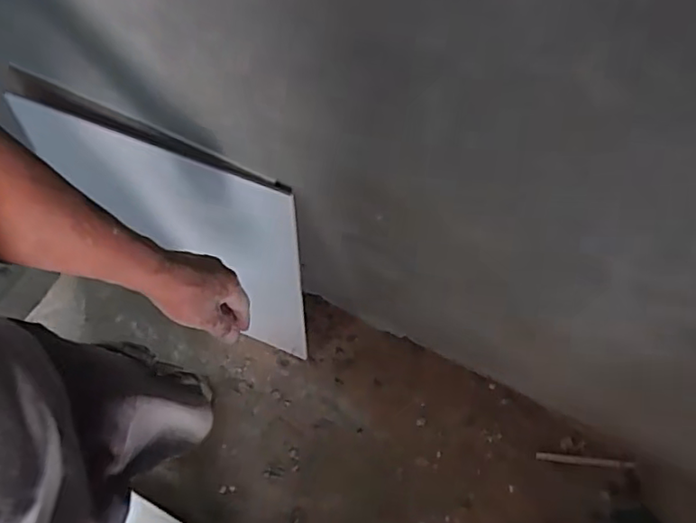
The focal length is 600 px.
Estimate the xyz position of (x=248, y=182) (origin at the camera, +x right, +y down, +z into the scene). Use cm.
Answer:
(-13.6, -10.8, 82.0)

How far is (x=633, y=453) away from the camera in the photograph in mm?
1087

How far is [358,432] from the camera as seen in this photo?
45.79 inches

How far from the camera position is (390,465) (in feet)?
3.738

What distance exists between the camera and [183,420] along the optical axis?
733 mm

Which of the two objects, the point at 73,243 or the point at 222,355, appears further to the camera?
the point at 222,355

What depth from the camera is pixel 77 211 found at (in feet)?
1.481

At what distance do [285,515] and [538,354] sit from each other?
55.1 cm

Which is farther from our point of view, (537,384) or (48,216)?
(537,384)

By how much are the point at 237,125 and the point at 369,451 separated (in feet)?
2.277

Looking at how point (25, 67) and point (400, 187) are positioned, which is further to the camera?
point (25, 67)

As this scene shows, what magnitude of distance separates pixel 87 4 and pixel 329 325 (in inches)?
29.63

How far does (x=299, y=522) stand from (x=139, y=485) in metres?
0.304

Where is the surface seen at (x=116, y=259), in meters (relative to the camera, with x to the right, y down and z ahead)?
(-0.183, -0.002, 0.476)

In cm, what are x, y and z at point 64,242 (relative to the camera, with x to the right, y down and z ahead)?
(-20.8, -1.4, 44.0)

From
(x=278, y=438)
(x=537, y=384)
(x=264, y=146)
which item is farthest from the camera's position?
(x=278, y=438)

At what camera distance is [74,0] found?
686mm

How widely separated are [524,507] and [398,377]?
1.060 feet

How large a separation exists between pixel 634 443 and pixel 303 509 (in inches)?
23.90

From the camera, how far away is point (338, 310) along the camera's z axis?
1.269 meters

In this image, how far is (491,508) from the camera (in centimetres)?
109.9

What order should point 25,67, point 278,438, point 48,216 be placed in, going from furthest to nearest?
1. point 278,438
2. point 25,67
3. point 48,216

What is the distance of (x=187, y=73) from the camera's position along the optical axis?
69.4 centimetres
